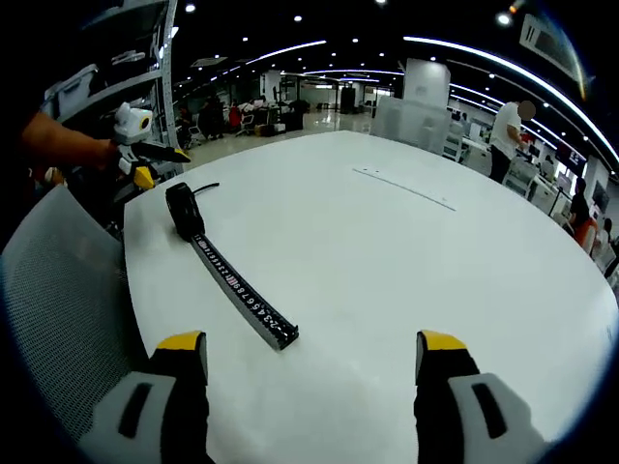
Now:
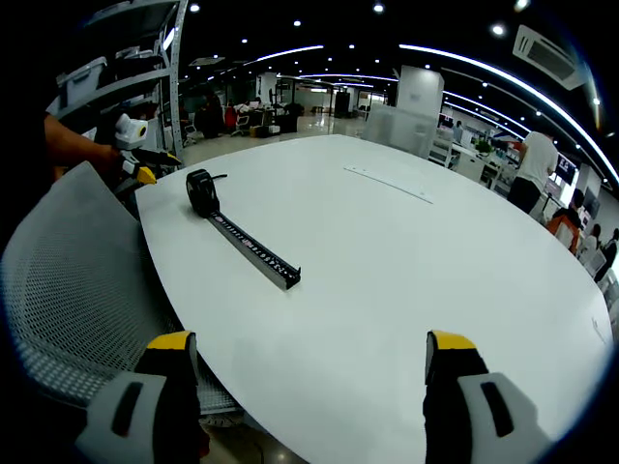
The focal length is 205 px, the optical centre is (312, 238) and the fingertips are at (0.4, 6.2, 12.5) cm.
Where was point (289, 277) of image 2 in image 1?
[283, 335]
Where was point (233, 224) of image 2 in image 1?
[217, 253]
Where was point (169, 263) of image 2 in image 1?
[147, 291]
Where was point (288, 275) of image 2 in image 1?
[282, 333]
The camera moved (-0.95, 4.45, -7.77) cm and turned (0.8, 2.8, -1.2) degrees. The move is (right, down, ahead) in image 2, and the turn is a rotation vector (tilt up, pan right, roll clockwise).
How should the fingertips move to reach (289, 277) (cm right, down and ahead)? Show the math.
Match in image 1: (283, 335)
Lens distortion: too large to triangulate
Depth ≈ 25.1 cm
Right of the camera ≈ -2.9 cm
Down from the camera ≈ 4.9 cm
Offset = (right, down, depth) - fingertips = (-2.9, 4.9, 25.1) - (0.4, 6.2, 12.5) = (-3.3, -1.3, 12.6) cm
Is that point where the fingertips would close? no
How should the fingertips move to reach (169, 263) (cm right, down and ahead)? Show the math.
Match in image 1: (147, 291)
Lens distortion: too large to triangulate
Depth ≈ 26.5 cm
Right of the camera ≈ -22.4 cm
Down from the camera ≈ 4.0 cm
Offset = (right, down, depth) - fingertips = (-22.4, 4.0, 26.5) - (0.4, 6.2, 12.5) = (-22.8, -2.2, 14.0) cm
Is that point where the fingertips would close? no
